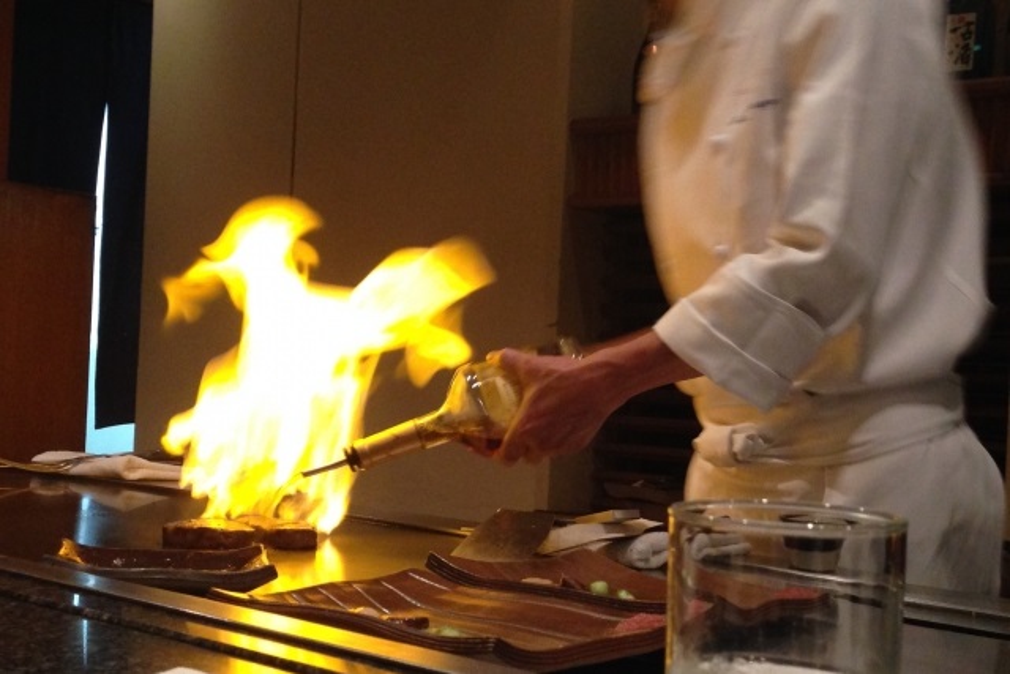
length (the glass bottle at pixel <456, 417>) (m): 0.30
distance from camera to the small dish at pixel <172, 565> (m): 1.72
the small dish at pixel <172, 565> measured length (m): 0.21
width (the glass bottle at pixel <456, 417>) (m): 0.07
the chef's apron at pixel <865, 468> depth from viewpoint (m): 1.84
